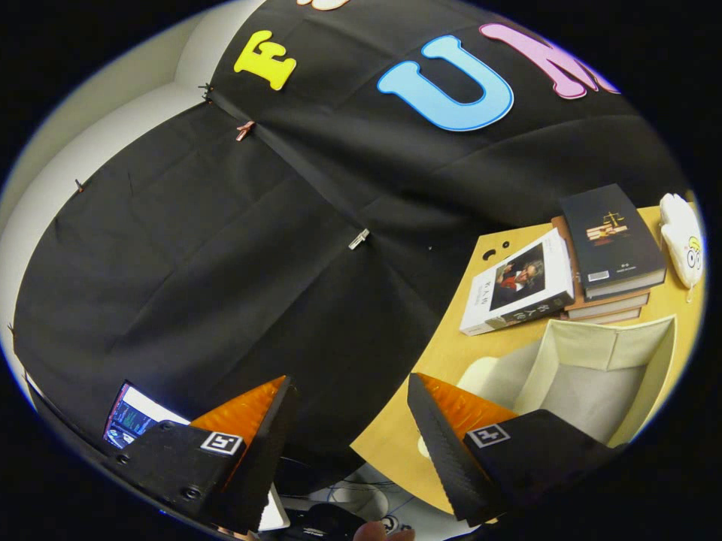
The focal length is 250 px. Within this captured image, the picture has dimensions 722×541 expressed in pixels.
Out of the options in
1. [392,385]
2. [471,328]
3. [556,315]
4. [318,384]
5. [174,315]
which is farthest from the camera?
[392,385]

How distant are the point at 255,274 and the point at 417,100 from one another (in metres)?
0.81

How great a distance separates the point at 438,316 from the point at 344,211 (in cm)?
69.2

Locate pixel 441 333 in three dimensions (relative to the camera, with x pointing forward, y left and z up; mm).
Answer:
(605, -213, -187)

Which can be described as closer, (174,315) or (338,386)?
(174,315)

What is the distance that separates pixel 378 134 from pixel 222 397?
3.589ft

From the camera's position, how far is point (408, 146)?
0.68 meters

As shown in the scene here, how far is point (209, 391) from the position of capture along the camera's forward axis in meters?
0.58

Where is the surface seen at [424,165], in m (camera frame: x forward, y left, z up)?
(0.709, -0.205, 0.387)

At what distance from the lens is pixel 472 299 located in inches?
21.31

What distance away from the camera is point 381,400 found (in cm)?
86.0

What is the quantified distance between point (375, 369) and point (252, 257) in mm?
659

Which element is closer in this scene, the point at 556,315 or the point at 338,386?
the point at 556,315

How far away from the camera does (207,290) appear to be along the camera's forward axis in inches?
26.27

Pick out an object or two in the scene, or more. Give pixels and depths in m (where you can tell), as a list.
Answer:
- lit computer screen (130, 417)
- books (562, 263): 0.310 m
- storage box (585, 376)
- cover (519, 289): 0.391 m

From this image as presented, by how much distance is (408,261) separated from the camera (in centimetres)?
103.5

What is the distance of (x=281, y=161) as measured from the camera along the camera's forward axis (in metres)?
0.91

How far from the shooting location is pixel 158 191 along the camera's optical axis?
622 millimetres
